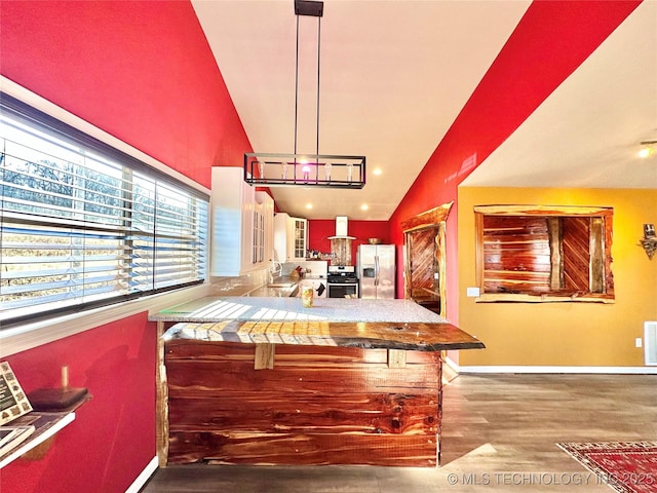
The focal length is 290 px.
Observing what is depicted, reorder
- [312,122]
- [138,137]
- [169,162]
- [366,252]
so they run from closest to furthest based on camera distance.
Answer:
[138,137], [169,162], [312,122], [366,252]

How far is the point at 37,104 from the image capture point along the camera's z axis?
103 centimetres

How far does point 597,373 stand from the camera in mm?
3568

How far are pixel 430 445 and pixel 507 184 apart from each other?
300cm

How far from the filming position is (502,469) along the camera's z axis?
1.99m

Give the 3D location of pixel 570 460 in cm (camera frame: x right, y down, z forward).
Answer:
(175, 155, 208)

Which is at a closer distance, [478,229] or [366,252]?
[478,229]

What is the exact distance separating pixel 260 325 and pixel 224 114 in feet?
7.88

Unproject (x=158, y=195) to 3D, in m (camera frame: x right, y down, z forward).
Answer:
(-1.13, -0.34, 1.92)

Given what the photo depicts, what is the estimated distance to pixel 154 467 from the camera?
1.89 metres

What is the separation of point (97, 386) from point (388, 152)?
432cm

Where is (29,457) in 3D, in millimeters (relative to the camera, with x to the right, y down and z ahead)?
(-1089, 768, 1047)

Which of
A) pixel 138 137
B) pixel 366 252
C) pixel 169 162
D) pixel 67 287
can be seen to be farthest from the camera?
pixel 366 252

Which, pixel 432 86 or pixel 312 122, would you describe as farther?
pixel 312 122

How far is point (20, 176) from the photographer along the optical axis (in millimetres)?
1020

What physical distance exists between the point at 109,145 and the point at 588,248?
5.02 m

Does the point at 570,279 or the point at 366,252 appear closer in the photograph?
the point at 570,279

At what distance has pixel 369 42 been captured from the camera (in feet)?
8.56

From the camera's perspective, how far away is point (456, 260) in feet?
11.8

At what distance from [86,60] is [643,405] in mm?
5069

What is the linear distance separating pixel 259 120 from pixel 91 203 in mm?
2815

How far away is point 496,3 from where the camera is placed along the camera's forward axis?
2256mm

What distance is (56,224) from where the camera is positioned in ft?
3.77
